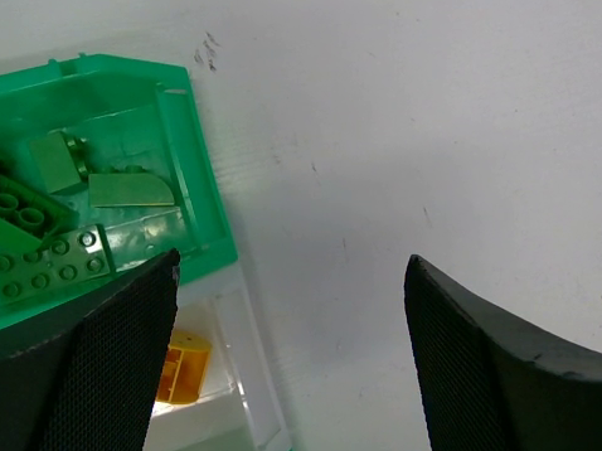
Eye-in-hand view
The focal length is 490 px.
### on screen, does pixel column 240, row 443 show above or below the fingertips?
Pixel column 240, row 443 appears below the fingertips in the photo.

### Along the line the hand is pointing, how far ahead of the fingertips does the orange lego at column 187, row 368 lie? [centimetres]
Around 2.4 centimetres to go.

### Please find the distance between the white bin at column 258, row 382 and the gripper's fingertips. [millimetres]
169 millimetres, roughly.

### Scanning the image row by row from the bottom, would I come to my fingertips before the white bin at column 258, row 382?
No.

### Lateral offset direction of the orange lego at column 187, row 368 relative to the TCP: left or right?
Easy: left.

